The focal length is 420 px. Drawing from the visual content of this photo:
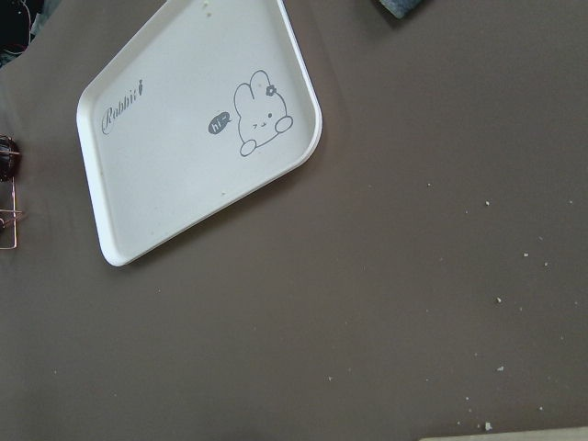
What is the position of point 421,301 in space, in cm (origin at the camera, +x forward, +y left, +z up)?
(27.8, -8.3, -5.4)

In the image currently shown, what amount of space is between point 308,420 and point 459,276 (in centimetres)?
16.3

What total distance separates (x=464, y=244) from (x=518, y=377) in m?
0.08

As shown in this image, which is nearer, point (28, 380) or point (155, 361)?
point (155, 361)

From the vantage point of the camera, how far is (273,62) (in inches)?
13.89

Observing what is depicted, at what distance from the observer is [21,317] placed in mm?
619

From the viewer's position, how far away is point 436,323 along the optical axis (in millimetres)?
272

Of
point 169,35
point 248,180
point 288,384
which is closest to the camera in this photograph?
point 288,384

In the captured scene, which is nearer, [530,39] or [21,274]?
[530,39]

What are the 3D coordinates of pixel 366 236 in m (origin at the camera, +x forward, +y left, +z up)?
(0.303, -0.051, -0.012)

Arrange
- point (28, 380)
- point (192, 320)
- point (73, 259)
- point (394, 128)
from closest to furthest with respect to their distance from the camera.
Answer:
point (394, 128), point (192, 320), point (73, 259), point (28, 380)

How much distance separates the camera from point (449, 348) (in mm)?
267

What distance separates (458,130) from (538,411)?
17.0 centimetres

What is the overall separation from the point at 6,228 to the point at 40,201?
114mm

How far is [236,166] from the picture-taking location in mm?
374

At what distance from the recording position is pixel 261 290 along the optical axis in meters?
0.36

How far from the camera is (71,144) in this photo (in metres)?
0.55

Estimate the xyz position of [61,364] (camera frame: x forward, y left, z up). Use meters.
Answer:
(0.550, 0.304, -0.188)

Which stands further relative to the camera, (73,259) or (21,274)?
(21,274)

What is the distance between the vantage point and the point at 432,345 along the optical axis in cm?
27.4

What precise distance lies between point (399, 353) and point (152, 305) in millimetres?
267

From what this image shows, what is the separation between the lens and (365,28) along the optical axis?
0.31 m

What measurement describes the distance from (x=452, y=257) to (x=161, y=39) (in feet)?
1.19
